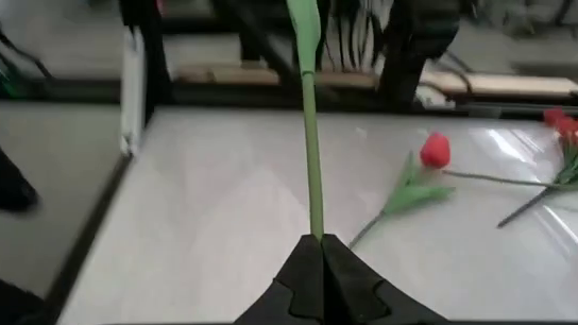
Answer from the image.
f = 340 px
> A puck slides from the broad green leaf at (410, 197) horizontally toward the right border of the image. Will it go over the image's central vertical line?
no
> Should the camera pan left to bring the broad green leaf to the centre of the shot?
no
